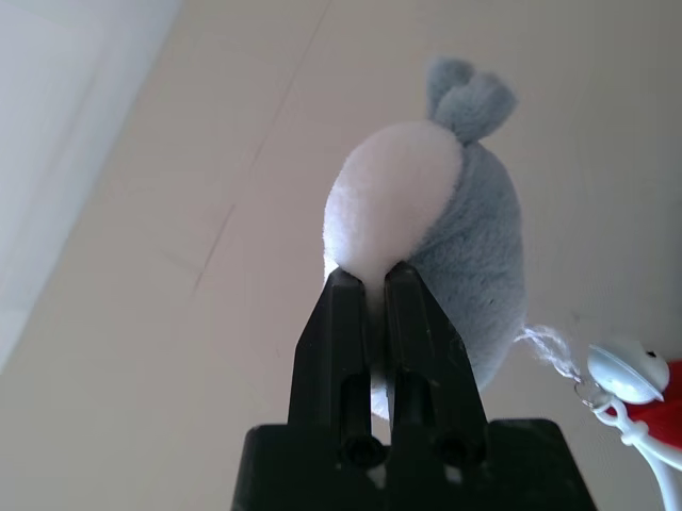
(1) Find the distance between the spot at column 469, row 268 and the camera.
a) 12.0 cm
b) 18.9 cm
Solution: a) 12.0 cm
(2) Estimate the true distance between the spot at column 513, row 290 and the spot at column 469, row 268.
Solution: 1.3 cm
(3) What's the as-the-crow-flies distance from the spot at column 447, row 347 to the spot at column 488, row 227?
a) 2.3 cm
b) 4.7 cm
Solution: b) 4.7 cm
(4) Which one is less deep in the scene, the spot at column 426, row 463 or the spot at column 513, row 290?
a) the spot at column 513, row 290
b) the spot at column 426, row 463
Solution: b) the spot at column 426, row 463
(5) depth from camera for the spot at column 447, row 347
a) 8.9 cm
b) 14.2 cm
c) 22.7 cm
d) 5.6 cm
Solution: a) 8.9 cm
(6) Which has more distance from the camera: the spot at column 488, row 227 or the spot at column 278, row 391?
a) the spot at column 278, row 391
b) the spot at column 488, row 227
Solution: a) the spot at column 278, row 391
(7) does the camera sit more than 20 cm from the spot at column 351, row 187
a) Yes
b) No
Solution: b) No
